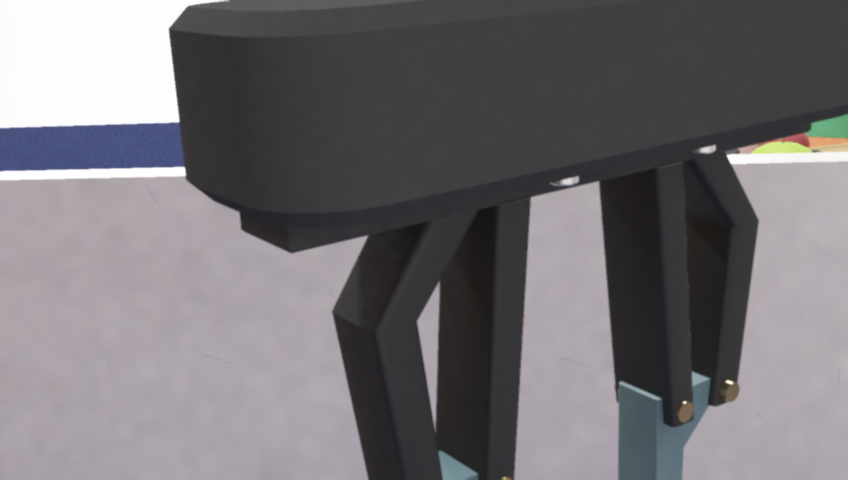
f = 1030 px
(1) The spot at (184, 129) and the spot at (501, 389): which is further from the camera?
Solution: the spot at (501, 389)
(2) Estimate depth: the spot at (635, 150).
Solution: 17.0 cm
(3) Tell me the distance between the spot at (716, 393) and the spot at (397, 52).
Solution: 12.3 cm
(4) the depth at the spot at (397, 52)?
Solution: 14.0 cm
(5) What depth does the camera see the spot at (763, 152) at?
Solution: 85.4 cm
